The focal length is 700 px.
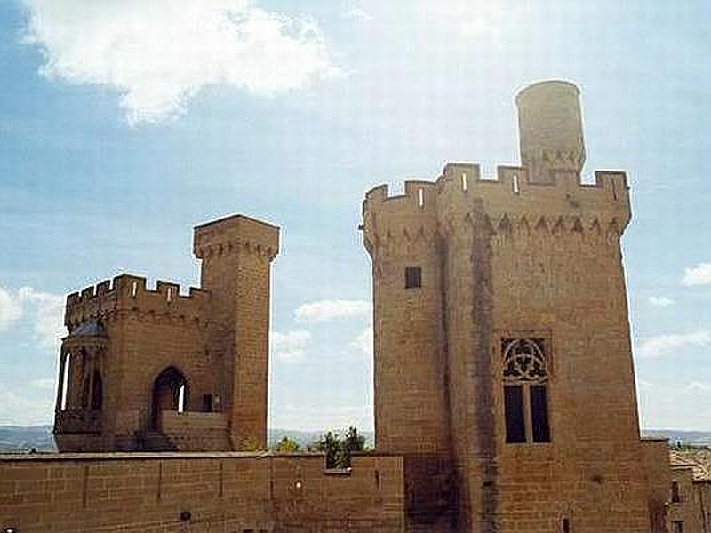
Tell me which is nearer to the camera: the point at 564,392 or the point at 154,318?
the point at 564,392

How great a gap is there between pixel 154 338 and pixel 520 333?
16.3 meters

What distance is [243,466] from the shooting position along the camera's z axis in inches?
580

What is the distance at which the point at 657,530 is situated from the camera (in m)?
17.0

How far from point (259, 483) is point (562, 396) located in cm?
737

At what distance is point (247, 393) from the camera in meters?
29.0

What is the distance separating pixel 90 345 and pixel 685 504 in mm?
23360

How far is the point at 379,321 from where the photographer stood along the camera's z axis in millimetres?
18797

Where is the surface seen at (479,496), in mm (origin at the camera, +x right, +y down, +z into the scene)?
(2791, 5173, 15805)

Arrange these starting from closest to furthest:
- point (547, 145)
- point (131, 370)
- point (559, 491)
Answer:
point (559, 491) < point (547, 145) < point (131, 370)

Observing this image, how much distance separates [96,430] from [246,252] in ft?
30.2

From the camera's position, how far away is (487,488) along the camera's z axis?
52.0 ft

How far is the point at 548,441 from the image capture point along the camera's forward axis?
54.2ft

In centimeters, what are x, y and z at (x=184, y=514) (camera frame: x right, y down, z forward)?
(-321, 466, 1316)

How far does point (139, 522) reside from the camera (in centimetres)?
1228

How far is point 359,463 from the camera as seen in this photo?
1535 cm

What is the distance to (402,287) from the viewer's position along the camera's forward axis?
61.2 feet

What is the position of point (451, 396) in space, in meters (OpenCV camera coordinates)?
(2.40, 3.23, 17.44)

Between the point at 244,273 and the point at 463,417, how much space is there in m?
15.5

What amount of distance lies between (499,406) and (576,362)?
2.33 m

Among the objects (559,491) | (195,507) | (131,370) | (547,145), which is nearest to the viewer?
(195,507)

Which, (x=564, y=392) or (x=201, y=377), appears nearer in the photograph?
(x=564, y=392)

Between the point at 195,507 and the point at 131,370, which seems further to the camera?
the point at 131,370
